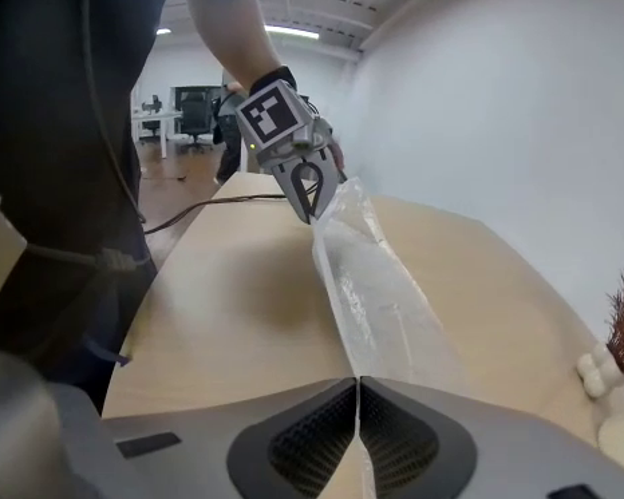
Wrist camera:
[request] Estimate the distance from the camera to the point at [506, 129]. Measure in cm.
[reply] 62.4
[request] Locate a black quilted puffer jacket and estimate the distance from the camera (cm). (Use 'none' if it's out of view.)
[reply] none
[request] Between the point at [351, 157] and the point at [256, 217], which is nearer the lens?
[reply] point at [256, 217]
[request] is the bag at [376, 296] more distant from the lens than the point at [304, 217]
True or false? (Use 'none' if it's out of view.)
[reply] False
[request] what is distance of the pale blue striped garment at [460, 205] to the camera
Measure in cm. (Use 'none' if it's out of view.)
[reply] none
